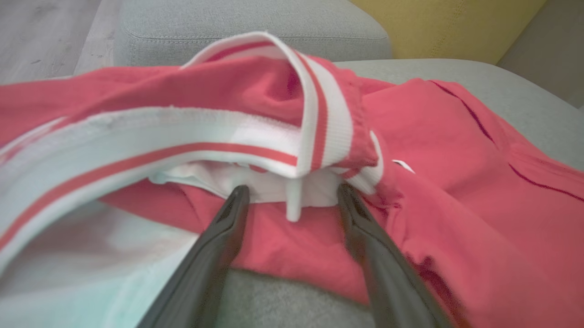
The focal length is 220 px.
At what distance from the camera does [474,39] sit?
0.468 m

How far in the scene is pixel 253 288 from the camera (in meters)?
0.083

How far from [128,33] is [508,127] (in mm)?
474

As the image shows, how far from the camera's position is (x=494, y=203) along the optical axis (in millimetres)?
117

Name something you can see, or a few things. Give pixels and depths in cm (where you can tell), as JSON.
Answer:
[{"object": "band", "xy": [320, 118]}, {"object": "garment", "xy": [456, 173], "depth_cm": 11.8}]

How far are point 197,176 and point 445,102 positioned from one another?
0.520ft

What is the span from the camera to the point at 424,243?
0.086 m

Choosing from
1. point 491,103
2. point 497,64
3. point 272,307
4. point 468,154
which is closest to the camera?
point 272,307

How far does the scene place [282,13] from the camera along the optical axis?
1.309ft

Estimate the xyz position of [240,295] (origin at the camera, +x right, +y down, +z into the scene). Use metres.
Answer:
(-0.019, 0.045, 0.081)

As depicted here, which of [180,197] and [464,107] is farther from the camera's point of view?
[464,107]

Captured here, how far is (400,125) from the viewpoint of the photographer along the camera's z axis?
0.135 m

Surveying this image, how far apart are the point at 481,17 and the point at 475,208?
549mm

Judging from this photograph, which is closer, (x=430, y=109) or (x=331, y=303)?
(x=331, y=303)

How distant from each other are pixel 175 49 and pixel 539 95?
21.90 inches

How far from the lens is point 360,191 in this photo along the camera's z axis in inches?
4.02

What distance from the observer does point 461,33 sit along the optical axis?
45.1 cm

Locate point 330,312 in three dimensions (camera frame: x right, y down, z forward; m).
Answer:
(0.014, 0.052, 0.082)
